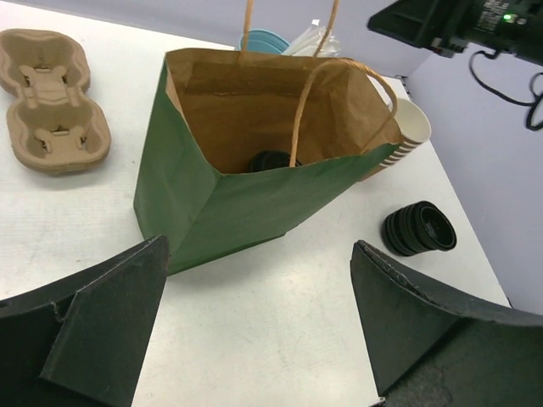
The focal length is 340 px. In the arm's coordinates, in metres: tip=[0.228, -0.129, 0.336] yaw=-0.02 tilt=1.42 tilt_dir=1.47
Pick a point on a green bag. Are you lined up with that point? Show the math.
Green bag: pixel (221, 213)
Going straight down, the gripper lands at: (154, 337)
Error right in the picture: about 0.014 m
Error up in the picture: about 0.078 m
Picture right, in the arm's axes = (cos(yaw), sin(yaw)) = (cos(-0.02), sin(-0.02)) = (1.000, -0.020)
Picture up, in the arm's axes = (-sin(yaw), cos(yaw)) = (0.020, 1.000)
Move = error right * picture right + error up * picture up = 0.014 * (1.000, -0.020) + 0.078 * (0.020, 1.000) = (0.016, 0.078) m
New position = tip + move = (0.228, -0.129) + (0.016, 0.078) = (0.244, -0.051) m
Distance to move = sqrt(0.016^2 + 0.078^2) = 0.080 m
Lined up (within 0.02 m)? 0.080 >= 0.02, so no
